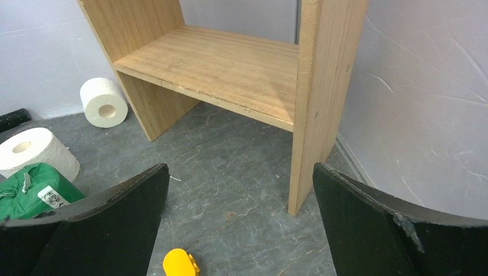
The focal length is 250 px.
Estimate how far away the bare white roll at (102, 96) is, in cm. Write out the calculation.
Actual span ≈ 13.4 cm
Opposite edges: (97, 77), (110, 126)
Span in the image = √((110 - 97)² + (126 - 77)²) = 51 px
Distance = focal length × actual span / span in the image = 250 × 13.4 / 51 = 65.7 cm
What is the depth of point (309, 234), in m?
0.42
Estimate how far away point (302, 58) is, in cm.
23.5
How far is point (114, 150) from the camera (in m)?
0.61
